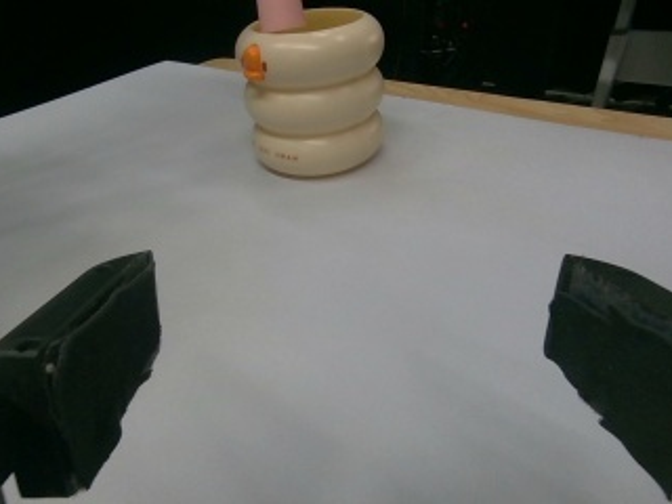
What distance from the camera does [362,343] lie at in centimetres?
20.9

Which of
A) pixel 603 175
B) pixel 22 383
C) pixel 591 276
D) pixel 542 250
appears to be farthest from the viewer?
pixel 603 175

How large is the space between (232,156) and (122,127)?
15.9cm

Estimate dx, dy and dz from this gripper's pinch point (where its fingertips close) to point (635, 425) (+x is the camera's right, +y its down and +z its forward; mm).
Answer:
(44, 20, -41)

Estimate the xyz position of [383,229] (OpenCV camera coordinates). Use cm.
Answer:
(2.8, -1.3, 27.8)

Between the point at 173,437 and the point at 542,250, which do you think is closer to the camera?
the point at 173,437

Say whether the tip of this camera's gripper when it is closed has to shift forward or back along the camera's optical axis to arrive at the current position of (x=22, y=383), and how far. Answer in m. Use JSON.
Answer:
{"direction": "back", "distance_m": 0.056}

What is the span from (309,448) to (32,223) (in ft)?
0.884

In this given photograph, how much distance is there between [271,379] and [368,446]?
51 mm

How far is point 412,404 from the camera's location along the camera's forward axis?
0.183m

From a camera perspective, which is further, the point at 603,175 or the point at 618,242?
the point at 603,175

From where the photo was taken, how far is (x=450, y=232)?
273mm

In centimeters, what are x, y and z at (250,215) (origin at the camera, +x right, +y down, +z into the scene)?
(-5.7, -2.4, 30.2)

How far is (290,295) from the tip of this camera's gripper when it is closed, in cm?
12.8

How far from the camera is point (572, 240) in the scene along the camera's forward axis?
25.8 cm

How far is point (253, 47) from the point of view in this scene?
28.6cm

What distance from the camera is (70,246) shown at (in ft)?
0.938

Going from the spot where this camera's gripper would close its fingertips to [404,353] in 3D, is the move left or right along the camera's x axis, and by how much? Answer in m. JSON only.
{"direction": "right", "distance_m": 0.028}

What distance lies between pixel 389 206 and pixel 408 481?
176 mm

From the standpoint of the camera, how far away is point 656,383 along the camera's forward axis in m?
0.067

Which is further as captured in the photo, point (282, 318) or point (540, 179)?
point (540, 179)

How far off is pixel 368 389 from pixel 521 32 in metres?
1.792

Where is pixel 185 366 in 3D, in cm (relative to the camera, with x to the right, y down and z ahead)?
(-6.9, 5.2, 20.4)

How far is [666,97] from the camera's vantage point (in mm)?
1716

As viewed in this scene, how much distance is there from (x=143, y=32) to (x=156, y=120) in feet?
1.379

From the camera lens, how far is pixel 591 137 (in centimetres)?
35.6

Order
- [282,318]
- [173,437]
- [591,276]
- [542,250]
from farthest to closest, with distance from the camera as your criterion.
[542,250] → [282,318] → [173,437] → [591,276]
